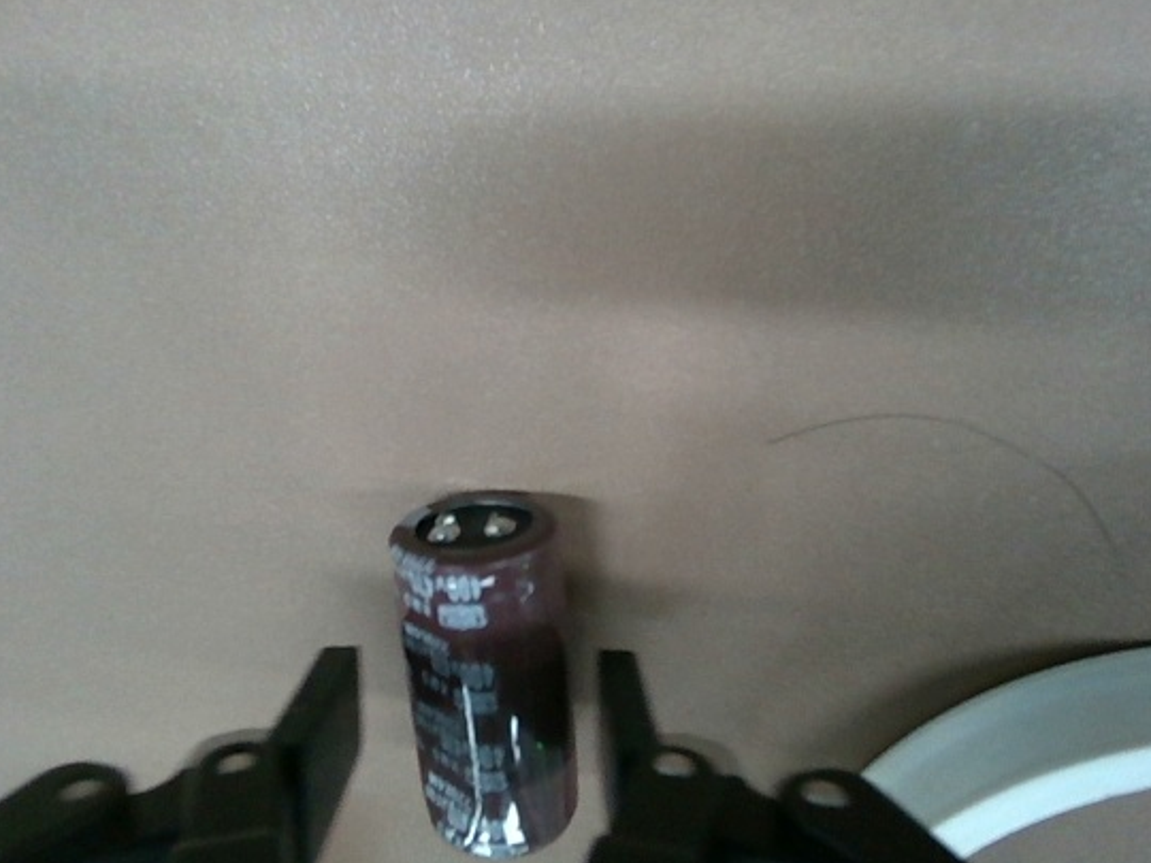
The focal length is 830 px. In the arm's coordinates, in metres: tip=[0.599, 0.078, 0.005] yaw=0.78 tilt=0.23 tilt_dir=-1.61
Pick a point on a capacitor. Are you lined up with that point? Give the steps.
Capacitor: pixel (482, 676)
Where the gripper would land: (475, 722)
Gap right in the picture ≈ 0.007 m
Gap up in the picture ≈ 0.023 m
Picture right, in the arm's axes = (cos(yaw), sin(yaw)) = (cos(0.78), sin(0.78)) = (0.711, 0.703)
Picture up, in the arm's axes = (-sin(yaw), cos(yaw)) = (-0.703, 0.711)
Move = gap right × picture right + gap up × picture up = 0.007 × (0.711, 0.703) + 0.023 × (-0.703, 0.711) = (-0.011, 0.021) m
Goal = tip + move = (0.599, 0.078) + (-0.011, 0.021) = (0.588, 0.099) m
Distance to move = √((-0.011)² + 0.021²) = 0.024 m
Lined up (within 0.02 m)? 0.024 ≥ 0.02, so no
